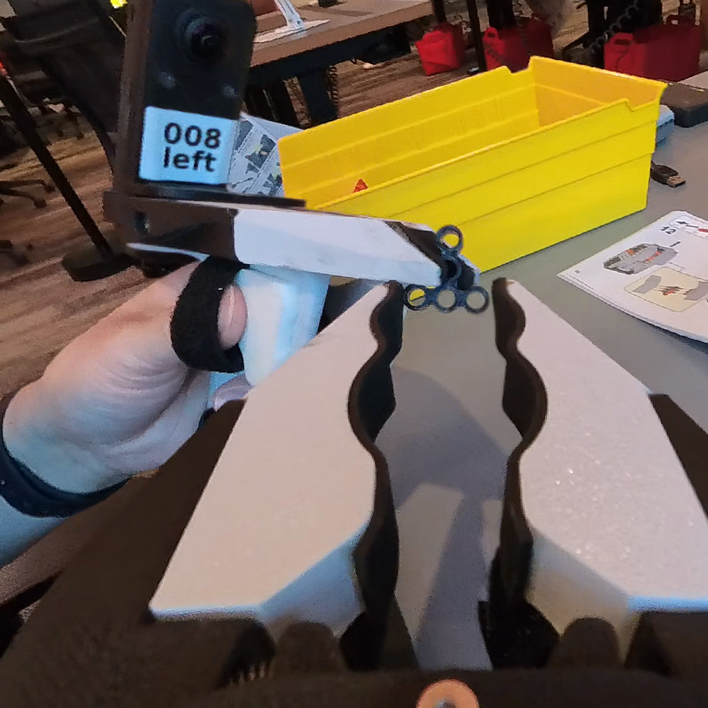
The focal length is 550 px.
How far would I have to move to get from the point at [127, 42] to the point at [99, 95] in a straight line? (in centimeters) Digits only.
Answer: 192.5
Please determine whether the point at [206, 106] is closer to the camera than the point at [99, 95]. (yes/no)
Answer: Yes.
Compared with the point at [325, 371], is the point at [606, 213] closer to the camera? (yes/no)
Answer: No.
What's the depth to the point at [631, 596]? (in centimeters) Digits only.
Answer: 6.0
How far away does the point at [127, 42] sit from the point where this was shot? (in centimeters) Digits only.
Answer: 23.3
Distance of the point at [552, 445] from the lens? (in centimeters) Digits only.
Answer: 8.1
